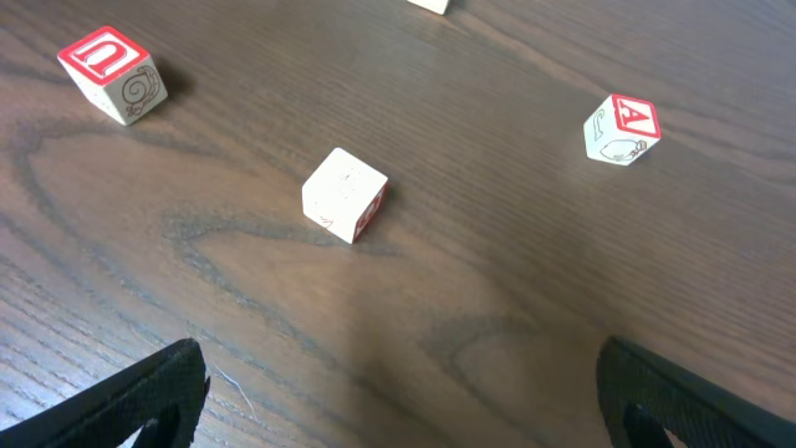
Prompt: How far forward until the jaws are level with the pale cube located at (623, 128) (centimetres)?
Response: 17.0 cm

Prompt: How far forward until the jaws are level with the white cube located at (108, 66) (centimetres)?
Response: 13.5 cm

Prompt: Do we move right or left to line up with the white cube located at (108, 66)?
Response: left

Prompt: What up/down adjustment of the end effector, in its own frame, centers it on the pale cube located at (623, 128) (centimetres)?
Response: 2.3 cm up

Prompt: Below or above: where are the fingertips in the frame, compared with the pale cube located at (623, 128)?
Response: below

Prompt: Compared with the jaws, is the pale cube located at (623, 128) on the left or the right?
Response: right

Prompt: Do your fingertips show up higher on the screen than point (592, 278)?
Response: no

